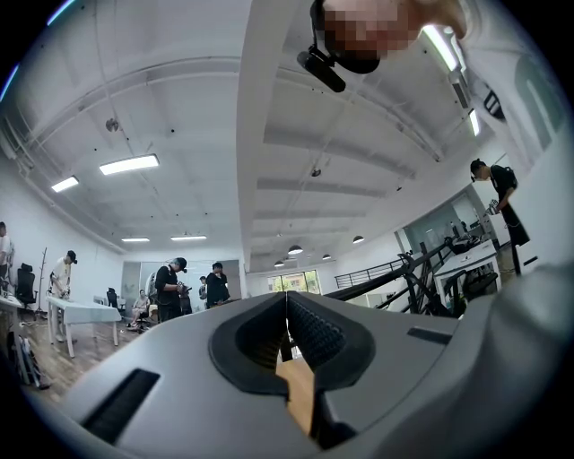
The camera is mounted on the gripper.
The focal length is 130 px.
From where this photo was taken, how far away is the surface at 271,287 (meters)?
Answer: 7.400 m
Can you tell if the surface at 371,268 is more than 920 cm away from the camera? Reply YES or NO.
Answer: NO
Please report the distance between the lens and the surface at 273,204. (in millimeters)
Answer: 4700 mm
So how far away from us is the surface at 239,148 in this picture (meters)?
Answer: 0.974 m
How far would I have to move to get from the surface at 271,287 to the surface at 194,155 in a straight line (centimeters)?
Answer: 716.2 cm
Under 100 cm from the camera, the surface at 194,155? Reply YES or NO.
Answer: NO
